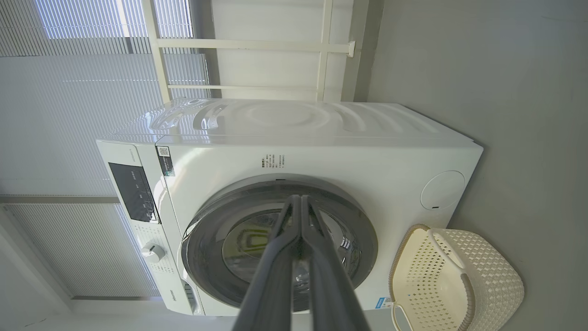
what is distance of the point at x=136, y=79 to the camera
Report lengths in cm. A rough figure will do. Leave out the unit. 114
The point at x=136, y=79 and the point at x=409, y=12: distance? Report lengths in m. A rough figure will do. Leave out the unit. 1.28
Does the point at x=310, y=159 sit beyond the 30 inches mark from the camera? no
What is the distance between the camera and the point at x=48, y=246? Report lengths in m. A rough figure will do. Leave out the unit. 1.65
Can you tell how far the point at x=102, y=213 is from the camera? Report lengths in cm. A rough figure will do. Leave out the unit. 153
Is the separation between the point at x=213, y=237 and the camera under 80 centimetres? yes
